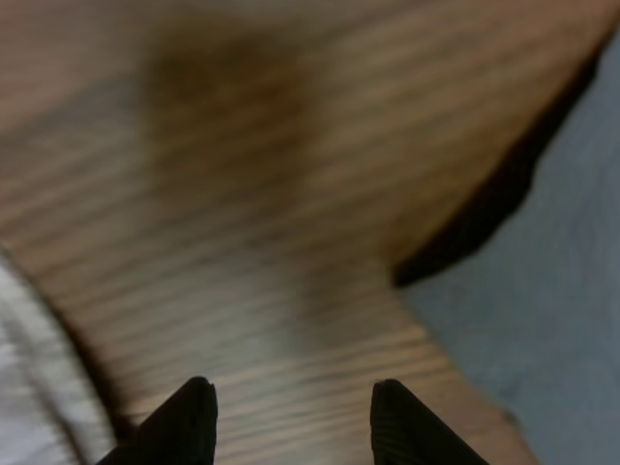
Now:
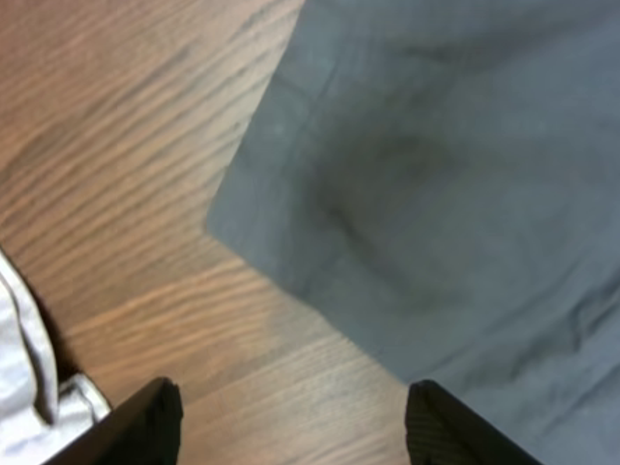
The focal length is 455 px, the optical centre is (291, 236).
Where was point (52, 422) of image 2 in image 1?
out of view
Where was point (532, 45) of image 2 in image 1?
out of view
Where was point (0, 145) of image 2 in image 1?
[23, 77]
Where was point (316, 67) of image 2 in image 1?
out of view
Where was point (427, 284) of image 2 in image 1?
out of view
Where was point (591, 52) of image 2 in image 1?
out of view
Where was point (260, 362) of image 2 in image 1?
hidden
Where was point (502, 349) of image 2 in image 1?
out of view
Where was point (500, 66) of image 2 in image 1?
out of view
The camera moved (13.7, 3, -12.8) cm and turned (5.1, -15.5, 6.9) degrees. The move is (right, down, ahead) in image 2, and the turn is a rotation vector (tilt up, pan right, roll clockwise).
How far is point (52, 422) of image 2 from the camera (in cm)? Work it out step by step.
Match in image 1: out of view, so can't triangulate
Depth ≈ 33.5 cm
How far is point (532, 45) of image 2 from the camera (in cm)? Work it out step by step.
Match in image 1: out of view, so can't triangulate
Depth ≈ 22.8 cm
